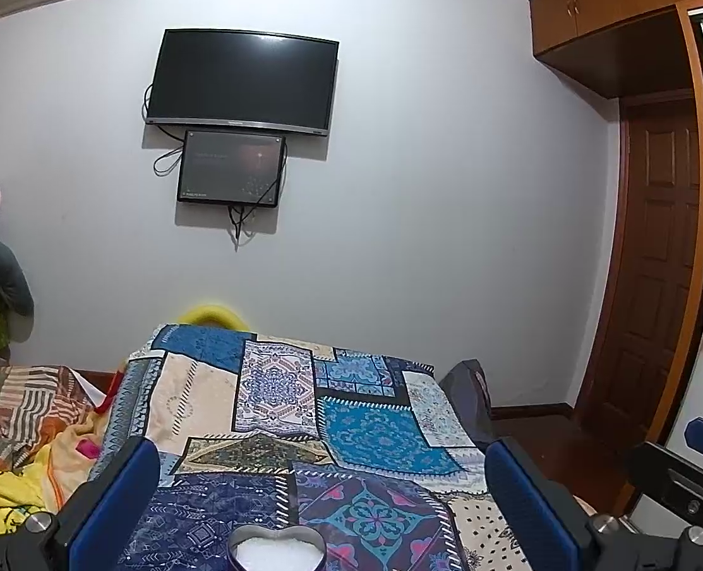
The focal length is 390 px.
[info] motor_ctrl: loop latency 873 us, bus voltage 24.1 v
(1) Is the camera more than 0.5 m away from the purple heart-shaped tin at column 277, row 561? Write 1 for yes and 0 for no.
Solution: 0
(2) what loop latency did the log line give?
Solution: the loop latency was 873 us.
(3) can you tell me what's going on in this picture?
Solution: it's a bedroom seen from between two blue gripper fingers, with a patterned cover in front and screens on the far wall.
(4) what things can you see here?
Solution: wall-mounted screen, patchwork cover, heart-shaped container, wooden door, cabinet, cables, gripper fingers
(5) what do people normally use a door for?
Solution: getting in and out of a room
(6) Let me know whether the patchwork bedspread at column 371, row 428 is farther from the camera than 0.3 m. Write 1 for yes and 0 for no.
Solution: 1
